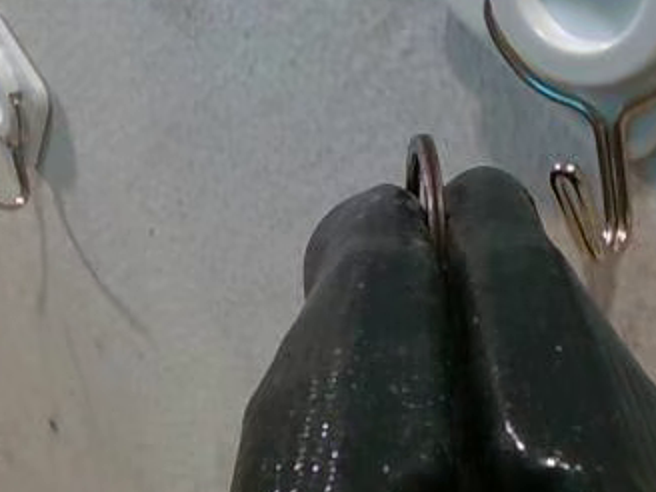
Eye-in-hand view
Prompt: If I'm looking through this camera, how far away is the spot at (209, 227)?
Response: 20.9 cm.

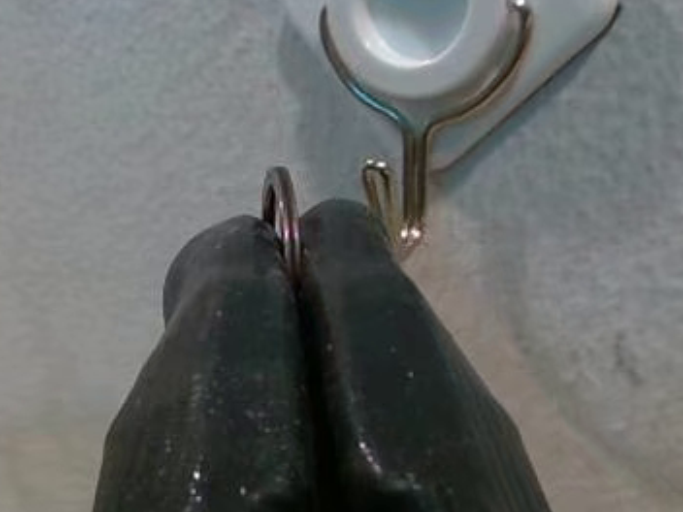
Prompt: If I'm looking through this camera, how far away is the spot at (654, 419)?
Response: 12.3 cm.

